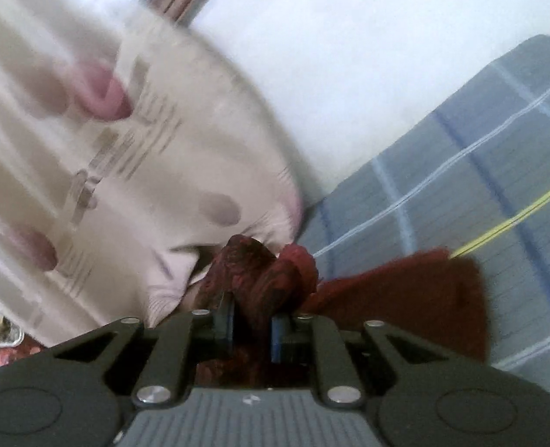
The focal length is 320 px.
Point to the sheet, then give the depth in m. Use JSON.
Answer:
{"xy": [515, 194], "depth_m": 0.231}

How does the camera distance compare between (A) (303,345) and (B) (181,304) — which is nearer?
(A) (303,345)

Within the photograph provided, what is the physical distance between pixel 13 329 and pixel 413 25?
1774 millimetres

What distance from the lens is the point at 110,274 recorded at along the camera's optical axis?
2.224 ft

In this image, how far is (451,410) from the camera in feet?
0.163

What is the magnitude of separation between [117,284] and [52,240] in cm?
18.7

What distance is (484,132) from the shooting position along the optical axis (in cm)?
28.8

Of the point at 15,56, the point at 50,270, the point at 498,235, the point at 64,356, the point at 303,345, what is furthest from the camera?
the point at 50,270

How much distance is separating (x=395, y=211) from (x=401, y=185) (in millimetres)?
34

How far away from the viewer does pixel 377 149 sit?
426 mm

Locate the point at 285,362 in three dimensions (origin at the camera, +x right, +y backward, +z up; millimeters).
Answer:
(4, -88, -40)

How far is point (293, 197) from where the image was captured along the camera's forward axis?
46.7 cm

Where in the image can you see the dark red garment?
[267,277]

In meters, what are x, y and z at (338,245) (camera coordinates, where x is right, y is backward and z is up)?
(0.081, -0.405, -0.027)

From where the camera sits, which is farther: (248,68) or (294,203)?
(294,203)

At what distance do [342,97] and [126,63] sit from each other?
293 mm

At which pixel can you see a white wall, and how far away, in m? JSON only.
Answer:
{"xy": [341, 42], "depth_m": 0.336}

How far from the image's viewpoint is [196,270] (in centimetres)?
63.6

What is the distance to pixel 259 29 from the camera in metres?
0.338

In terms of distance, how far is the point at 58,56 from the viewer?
359mm
